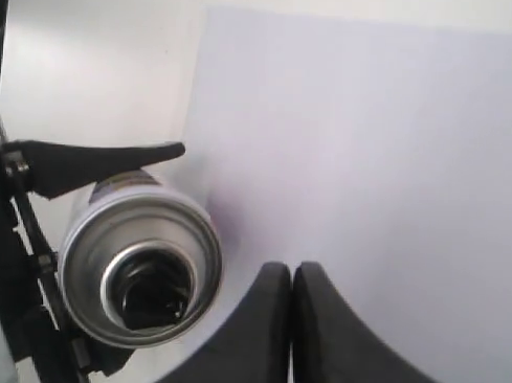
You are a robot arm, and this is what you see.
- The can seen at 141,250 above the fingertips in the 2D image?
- Yes
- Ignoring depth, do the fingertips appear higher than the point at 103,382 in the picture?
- Yes
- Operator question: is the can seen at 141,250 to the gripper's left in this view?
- Yes
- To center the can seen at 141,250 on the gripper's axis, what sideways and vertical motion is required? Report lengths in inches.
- Left: 2.3 inches; down: 1.1 inches
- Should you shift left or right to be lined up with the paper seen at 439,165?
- Right
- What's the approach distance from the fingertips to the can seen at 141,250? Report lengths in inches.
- Roughly 3.5 inches
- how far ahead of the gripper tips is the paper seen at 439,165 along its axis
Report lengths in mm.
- Roughly 78 millimeters
